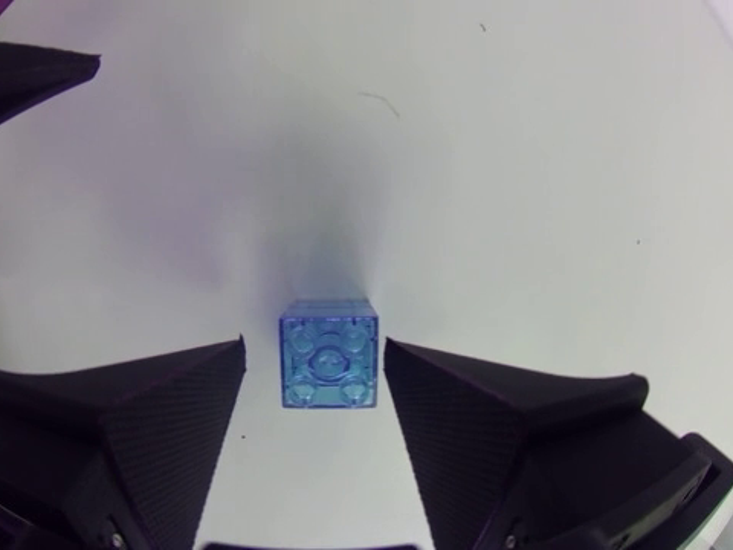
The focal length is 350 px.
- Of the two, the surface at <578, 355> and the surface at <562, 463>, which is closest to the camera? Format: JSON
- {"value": "surface at <562, 463>"}
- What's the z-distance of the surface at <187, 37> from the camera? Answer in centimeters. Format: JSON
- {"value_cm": 13.3}
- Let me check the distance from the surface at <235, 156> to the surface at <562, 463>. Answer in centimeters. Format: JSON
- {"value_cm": 15.5}
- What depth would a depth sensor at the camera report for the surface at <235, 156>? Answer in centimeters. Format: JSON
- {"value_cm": 13.9}
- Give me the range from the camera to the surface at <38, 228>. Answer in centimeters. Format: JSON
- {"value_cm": 13.2}
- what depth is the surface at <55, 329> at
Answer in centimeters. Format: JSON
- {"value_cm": 13.6}
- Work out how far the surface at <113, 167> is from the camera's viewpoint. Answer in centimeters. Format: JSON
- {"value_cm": 13.4}
